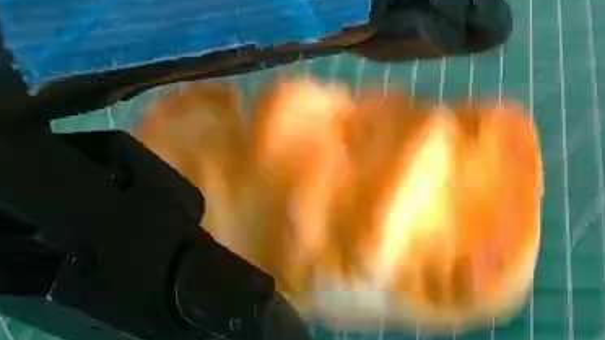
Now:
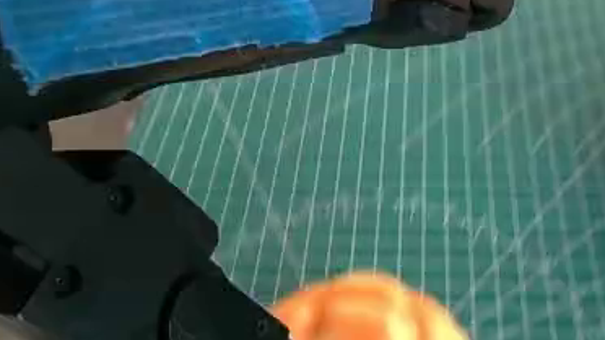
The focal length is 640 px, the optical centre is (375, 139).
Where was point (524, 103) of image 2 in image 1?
[564, 146]
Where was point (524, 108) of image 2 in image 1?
[563, 156]
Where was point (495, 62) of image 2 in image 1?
[522, 72]
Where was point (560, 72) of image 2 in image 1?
out of view
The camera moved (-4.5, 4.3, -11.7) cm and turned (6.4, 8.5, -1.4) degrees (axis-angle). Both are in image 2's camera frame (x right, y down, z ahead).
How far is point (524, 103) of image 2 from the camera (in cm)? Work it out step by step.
Same point in image 1: (564, 146)
Lens distortion: small
Corrected for the turn = (564, 146) rotated by (-6.4, -8.5, 1.4) degrees = (464, 220)
Parallax in y = 220 - 103 = 117 px
Pixels from centre = 220 - 139 = 81 px
Depth = (focal length * move down - pixels from centre * move ahead) / parallax = (640 * 4.3 - 81 * (-11.7)) / 117 = (2752 - (-947.7)) / 117 = 3699.7 / 117 = 31.6 cm
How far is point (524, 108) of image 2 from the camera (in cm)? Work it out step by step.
Same point in image 1: (563, 156)
Lens distortion: small
Corrected for the turn = (563, 156) rotated by (-6.4, -8.5, 1.4) degrees = (463, 230)
Parallax in y = 230 - 108 = 122 px
Pixels from centre = 230 - 139 = 91 px
Depth = (focal length * move down - pixels from centre * move ahead) / parallax = (640 * 4.3 - 91 * (-11.7)) / 122 = (2752 - (-1064.7)) / 122 = 3816.7 / 122 = 31.3 cm
